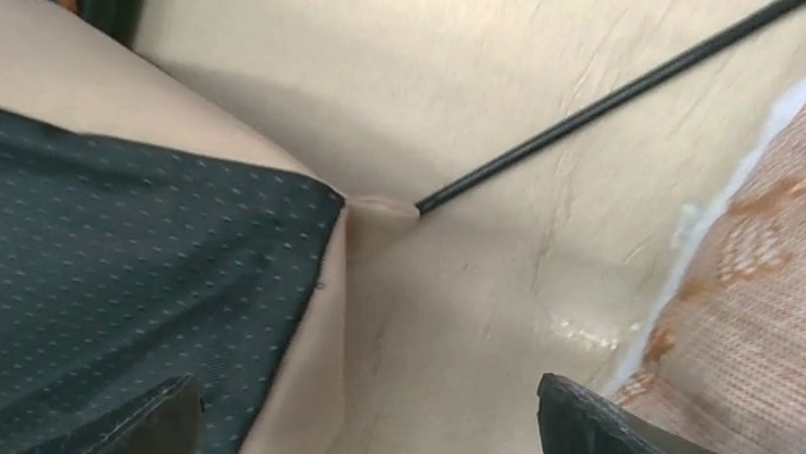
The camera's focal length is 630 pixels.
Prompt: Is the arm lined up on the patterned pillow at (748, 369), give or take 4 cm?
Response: no

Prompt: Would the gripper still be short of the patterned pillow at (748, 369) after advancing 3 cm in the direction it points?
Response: no

